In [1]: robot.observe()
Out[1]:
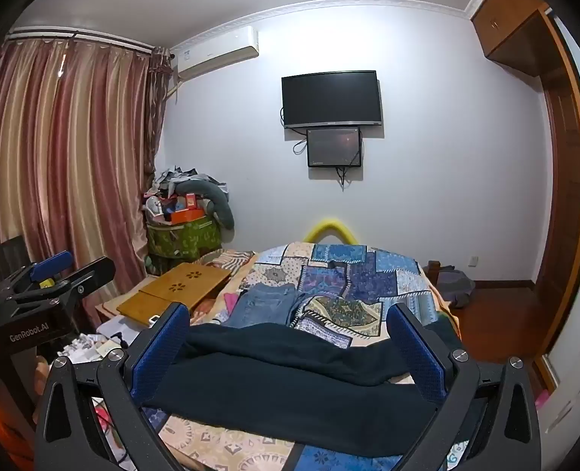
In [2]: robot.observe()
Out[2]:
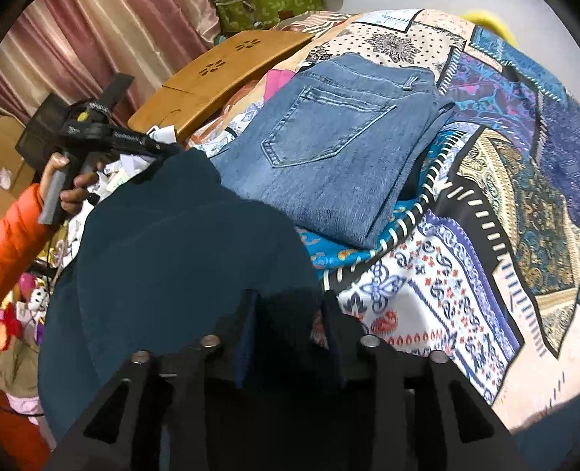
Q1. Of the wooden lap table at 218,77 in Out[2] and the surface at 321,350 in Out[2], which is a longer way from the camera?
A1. wooden lap table at 218,77 in Out[2]

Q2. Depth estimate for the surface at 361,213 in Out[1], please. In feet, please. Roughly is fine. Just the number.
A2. 6

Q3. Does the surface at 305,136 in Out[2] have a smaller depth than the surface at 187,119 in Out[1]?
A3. Yes.

